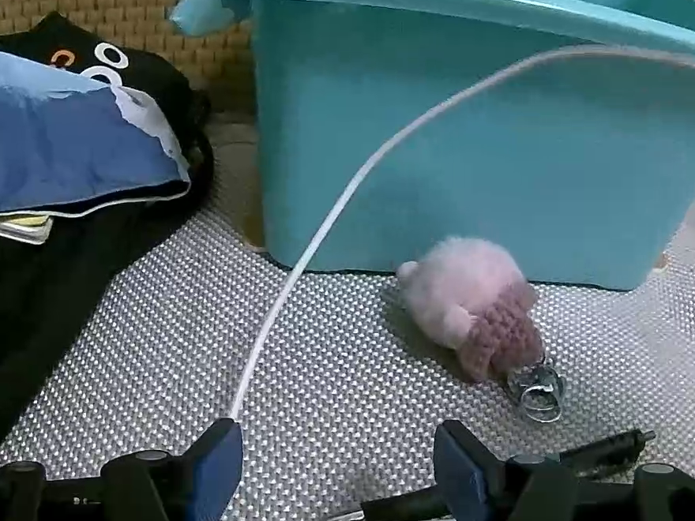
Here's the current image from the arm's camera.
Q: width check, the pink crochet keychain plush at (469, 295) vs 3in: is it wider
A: No.
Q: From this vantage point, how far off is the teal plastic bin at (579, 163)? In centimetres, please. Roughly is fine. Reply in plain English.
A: The teal plastic bin at (579, 163) sits 24cm from the camera.
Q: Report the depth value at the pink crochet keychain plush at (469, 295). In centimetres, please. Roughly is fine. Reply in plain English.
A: From the lens, the pink crochet keychain plush at (469, 295) is about 23cm away.
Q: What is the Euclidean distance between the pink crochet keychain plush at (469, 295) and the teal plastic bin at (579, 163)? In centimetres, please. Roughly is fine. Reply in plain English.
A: A straight line from the pink crochet keychain plush at (469, 295) to the teal plastic bin at (579, 163) would be 8cm long.
